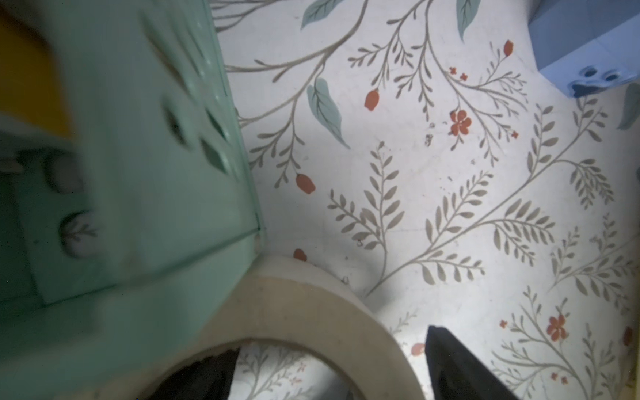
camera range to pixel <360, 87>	11.7 cm
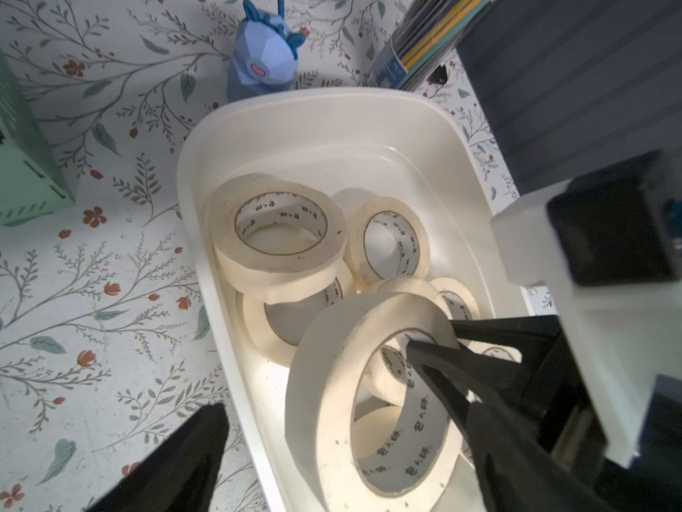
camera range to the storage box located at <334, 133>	33.5 cm
